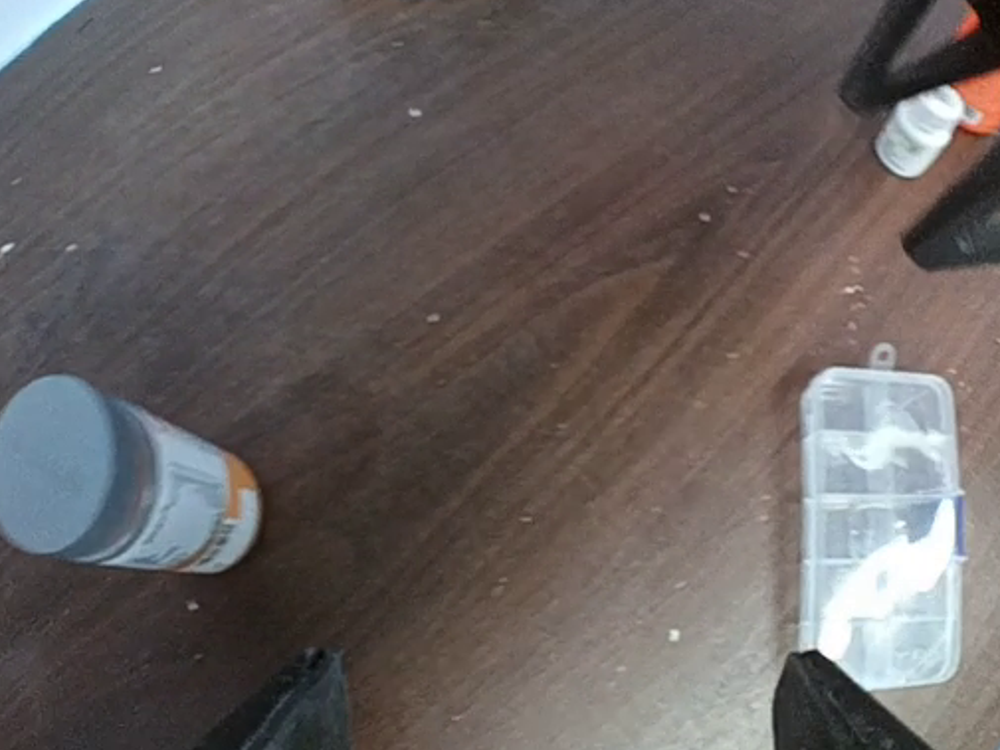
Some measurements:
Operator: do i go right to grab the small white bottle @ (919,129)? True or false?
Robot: true
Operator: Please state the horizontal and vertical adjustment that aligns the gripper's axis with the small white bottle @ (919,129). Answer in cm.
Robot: right 17.3 centimeters, up 6.8 centimeters
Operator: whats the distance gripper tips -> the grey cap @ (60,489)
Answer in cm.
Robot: 14.6 centimeters
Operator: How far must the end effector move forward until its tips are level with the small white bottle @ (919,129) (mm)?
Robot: 236 millimeters
